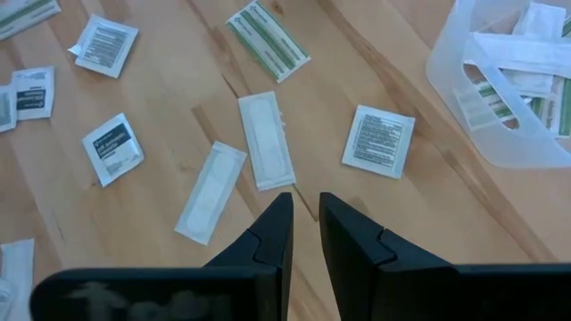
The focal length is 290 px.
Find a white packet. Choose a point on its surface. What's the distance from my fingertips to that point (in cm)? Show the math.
Where the fingertips would meet: pixel (312, 207), depth ≈ 10.9 cm
White packet: pixel (111, 145), depth ≈ 28.1 cm
Ahead = object depth − fingertip depth = 28.1 − 10.9 = 17.2 cm
Right of the fingertips ≈ -17.8 cm
Down from the fingertips ≈ -3.1 cm
Total distance = √(ahead² + right² + down²) = √(17.2² + (-17.8)² + (-3.1)²) = 24.9 cm
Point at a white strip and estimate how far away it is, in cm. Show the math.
Pixel: (219, 175)
Edge pixels: (190, 238), (231, 148)
Apparent span = √((231 − 190)² + (238 − 148)²) = 99 px
Physical span ≈ 8.9 cm
Distance = focal length × physical span ÷ apparent span = 290 × 8.9 ÷ 99 = 26.1 cm
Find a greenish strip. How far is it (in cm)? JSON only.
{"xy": [243, 39], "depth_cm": 28.7}
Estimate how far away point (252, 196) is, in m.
0.259
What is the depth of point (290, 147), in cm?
26.3
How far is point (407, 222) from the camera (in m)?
0.241
